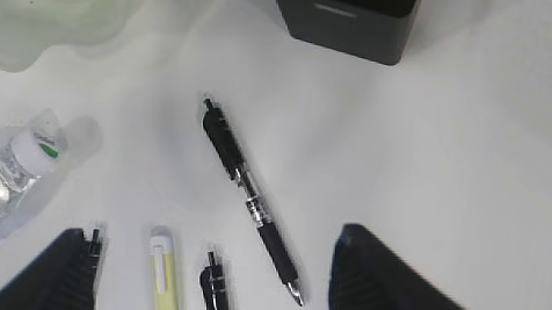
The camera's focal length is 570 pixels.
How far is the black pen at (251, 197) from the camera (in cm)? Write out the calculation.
Actual size ≈ 14.7 cm
Endpoints: (204, 102), (303, 300)
Size in the image = √((303 - 204)² + (300 - 102)²) = 221 px
Depth = focal length · actual size / size in the image = 570 · 14.7 / 221 = 37.9 cm
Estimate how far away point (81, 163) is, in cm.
42.1
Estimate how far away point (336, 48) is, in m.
0.372
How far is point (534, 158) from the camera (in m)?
0.339
